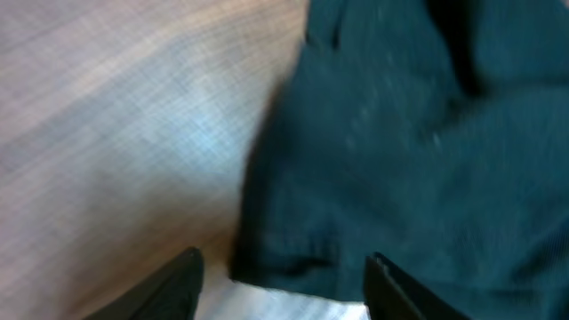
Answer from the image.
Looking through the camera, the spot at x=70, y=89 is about 0.116 metres away.
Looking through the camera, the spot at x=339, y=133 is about 0.139 metres away.
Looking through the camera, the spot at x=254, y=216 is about 0.128 metres away.
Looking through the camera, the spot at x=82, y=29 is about 0.120 metres away.
